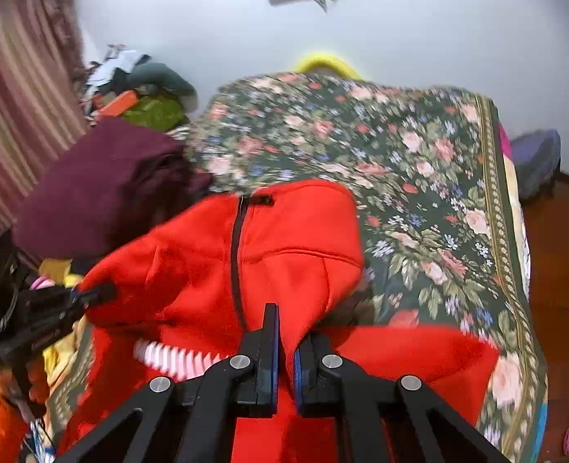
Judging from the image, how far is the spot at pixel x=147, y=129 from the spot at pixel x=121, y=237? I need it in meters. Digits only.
0.213
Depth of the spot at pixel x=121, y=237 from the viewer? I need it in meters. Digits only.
0.237
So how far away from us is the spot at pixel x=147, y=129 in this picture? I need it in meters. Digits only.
0.349
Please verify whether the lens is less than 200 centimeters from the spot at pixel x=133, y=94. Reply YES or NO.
YES
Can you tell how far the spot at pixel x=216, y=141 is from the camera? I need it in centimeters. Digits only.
51.8
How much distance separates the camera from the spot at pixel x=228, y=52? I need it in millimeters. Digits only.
1117
